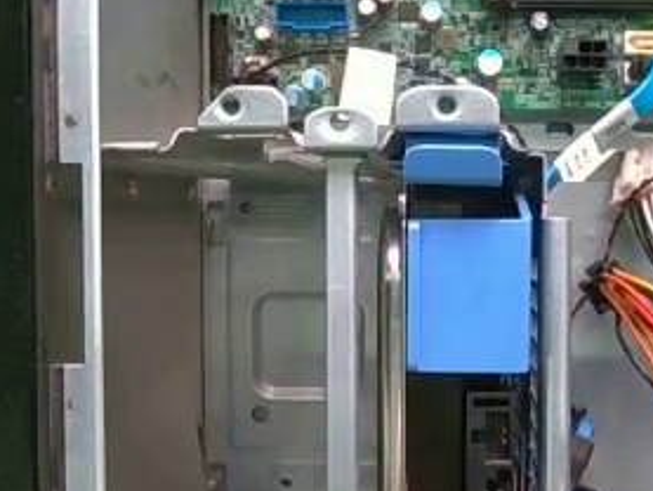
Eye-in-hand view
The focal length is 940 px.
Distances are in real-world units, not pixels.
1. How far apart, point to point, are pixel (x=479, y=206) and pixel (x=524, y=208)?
0.008 m
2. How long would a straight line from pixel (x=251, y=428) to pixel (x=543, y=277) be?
0.179 m
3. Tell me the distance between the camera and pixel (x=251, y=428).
0.324 m
